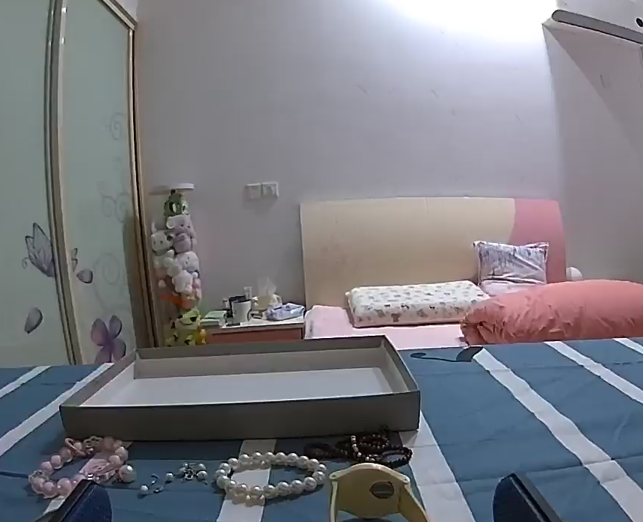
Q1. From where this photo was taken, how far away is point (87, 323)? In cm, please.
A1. 174.4

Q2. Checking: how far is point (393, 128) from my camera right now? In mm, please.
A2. 2458

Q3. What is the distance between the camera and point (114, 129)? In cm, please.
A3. 218.5

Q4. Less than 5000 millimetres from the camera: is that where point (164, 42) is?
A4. Yes

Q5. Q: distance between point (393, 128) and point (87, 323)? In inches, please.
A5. 71.8

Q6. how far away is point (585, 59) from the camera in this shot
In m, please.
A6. 2.441

